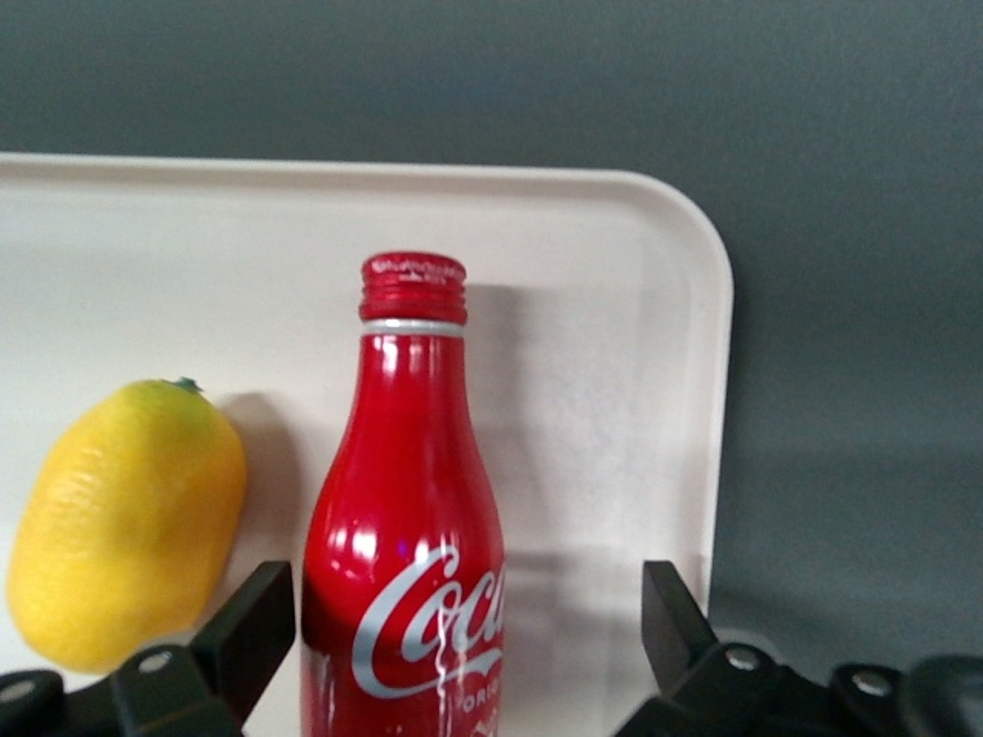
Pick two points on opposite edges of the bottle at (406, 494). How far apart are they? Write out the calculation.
True size: about 4.3 cm
Endpoints: (320, 494), (492, 494)
Apparent size = 492 - 320 = 172 px
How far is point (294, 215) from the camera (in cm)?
20.2
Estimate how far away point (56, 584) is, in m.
0.144
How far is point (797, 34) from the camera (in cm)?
18.5
